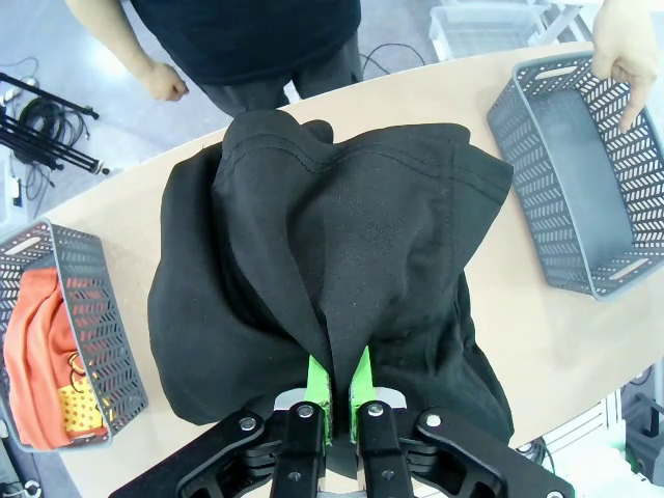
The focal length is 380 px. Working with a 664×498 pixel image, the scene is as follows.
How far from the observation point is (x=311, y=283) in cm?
13.5

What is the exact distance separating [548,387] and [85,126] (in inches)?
76.48

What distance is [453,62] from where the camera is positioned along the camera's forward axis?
1.644ft

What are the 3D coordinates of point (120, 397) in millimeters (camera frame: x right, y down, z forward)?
(-285, 200, 424)

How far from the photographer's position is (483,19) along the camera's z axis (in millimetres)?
1318

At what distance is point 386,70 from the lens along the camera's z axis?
1.421 meters

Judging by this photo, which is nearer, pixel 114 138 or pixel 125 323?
pixel 125 323

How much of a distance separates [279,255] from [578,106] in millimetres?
605

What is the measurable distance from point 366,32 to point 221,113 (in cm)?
71.5

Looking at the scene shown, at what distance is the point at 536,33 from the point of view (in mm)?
1345

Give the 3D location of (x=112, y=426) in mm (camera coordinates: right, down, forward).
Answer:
(-273, 220, 374)

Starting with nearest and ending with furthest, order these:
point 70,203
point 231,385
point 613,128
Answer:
point 231,385, point 613,128, point 70,203

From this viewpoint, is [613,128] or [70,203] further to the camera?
[70,203]

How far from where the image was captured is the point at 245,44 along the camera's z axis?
0.494 metres

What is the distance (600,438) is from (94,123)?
2.144 m

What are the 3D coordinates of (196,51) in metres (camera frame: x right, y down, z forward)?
(-0.203, -0.300, 0.485)

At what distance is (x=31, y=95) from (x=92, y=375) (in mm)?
1979

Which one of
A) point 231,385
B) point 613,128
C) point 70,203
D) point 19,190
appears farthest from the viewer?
point 19,190

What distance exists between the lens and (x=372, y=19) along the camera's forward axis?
4.708ft

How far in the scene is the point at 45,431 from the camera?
1.055 ft

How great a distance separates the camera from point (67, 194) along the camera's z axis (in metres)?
1.418

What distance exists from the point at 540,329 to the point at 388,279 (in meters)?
0.461
